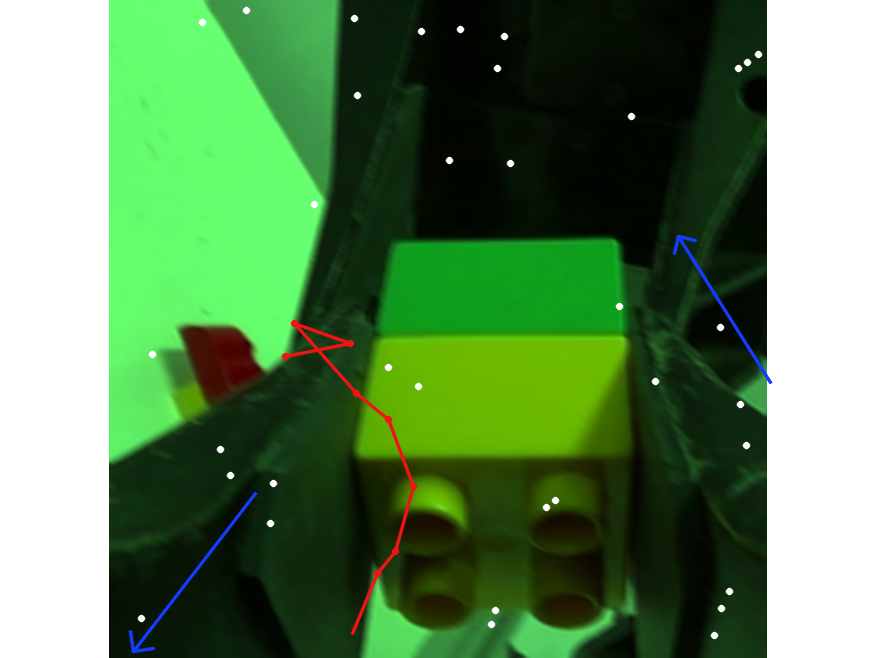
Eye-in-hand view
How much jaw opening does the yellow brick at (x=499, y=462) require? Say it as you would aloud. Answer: thirty-one millimetres
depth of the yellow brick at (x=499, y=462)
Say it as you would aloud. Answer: one hundred sixteen millimetres
